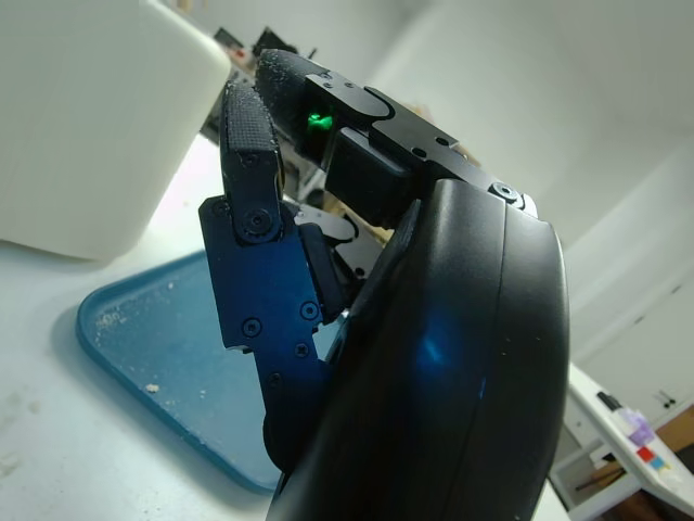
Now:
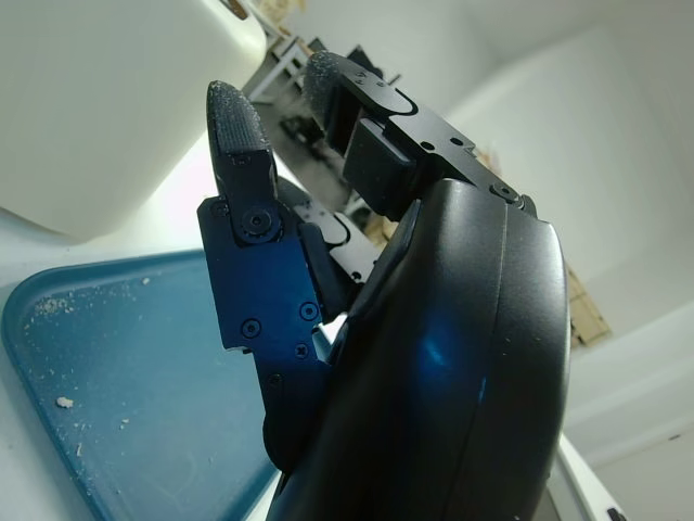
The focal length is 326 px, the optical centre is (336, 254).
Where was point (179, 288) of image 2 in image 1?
[198, 285]
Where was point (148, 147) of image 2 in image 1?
[151, 165]
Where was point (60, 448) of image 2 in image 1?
[164, 420]
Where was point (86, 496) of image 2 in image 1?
[199, 445]
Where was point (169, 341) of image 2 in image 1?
[208, 328]
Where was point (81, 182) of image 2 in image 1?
[100, 210]
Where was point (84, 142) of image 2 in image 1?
[97, 174]
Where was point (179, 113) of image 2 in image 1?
[173, 130]
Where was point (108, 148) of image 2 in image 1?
[119, 174]
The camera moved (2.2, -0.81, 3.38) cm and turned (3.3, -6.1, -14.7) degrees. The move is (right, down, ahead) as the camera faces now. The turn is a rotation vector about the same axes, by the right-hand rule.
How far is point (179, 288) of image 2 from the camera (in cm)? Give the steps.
Match in image 1: (198, 285)
Lens distortion: small
Corrected for the turn = (198, 285) rotated by (-3.3, 6.1, 14.7) degrees = (231, 272)
Shift in x = 231 − 179 = 52 px
Pixels from centre = 231 − 336 = -105 px
Depth = (focal length × move right − pixels from centre × move ahead) ÷ shift = (326 × 2.2 − (-105) × 3.38) ÷ 52 = (717.2 − (-354.9)) ÷ 52 = 1072.1 ÷ 52 = 20.6 cm
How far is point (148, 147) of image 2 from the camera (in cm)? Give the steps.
Match in image 1: (151, 165)
Lens distortion: small
Corrected for the turn = (151, 165) rotated by (-3.3, 6.1, 14.7) degrees = (221, 152)
Shift in x = 221 − 148 = 73 px
Pixels from centre = 221 − 336 = -115 px
Depth = (focal length × move right − pixels from centre × move ahead) ÷ shift = (326 × 2.2 − (-115) × 3.38) ÷ 73 = (717.2 − (-388.7)) ÷ 73 = 1105.9 ÷ 73 = 15.1 cm
